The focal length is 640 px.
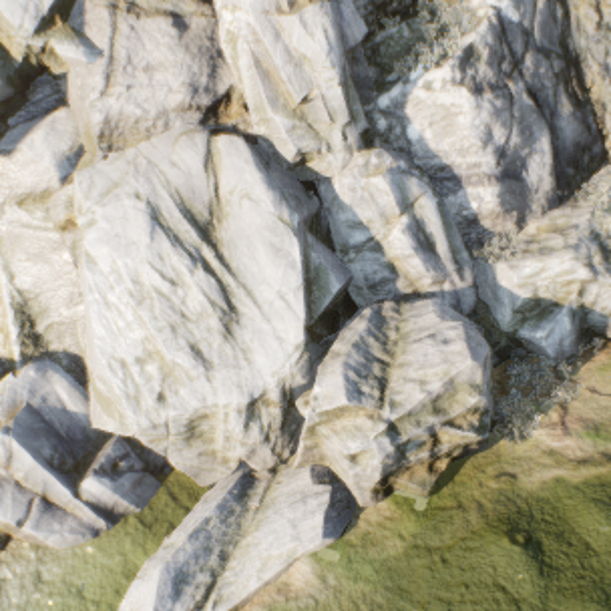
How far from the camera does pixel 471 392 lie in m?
11.1

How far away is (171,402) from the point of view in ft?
39.9

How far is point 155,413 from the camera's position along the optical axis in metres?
12.2

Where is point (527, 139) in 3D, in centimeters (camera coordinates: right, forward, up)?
(461, 1358, 335)

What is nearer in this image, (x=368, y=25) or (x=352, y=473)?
(x=352, y=473)

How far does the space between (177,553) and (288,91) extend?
8.96 meters

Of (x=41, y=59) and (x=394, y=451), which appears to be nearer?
(x=394, y=451)

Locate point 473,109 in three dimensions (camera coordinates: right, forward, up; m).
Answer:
(3.39, 13.29, 3.85)

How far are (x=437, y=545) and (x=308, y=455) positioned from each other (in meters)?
3.01

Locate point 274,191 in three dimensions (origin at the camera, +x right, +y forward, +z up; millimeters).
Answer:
(-576, 12679, 2109)

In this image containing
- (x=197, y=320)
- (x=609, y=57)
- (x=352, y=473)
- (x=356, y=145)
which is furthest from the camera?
(x=609, y=57)

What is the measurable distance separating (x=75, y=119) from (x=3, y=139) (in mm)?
1541

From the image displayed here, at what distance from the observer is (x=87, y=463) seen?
13439 mm

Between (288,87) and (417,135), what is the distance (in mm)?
2846

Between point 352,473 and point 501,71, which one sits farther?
point 501,71

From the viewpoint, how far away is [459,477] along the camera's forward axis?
1176 centimetres

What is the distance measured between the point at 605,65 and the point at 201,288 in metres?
10.1

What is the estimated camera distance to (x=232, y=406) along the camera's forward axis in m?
12.0

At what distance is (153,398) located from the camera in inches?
479

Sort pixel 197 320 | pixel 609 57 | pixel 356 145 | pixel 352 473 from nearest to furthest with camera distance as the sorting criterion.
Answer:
pixel 352 473 → pixel 197 320 → pixel 356 145 → pixel 609 57

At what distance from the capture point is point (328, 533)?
37.3 feet

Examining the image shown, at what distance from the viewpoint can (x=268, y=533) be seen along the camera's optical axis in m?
11.8

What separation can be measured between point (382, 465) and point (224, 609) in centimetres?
396
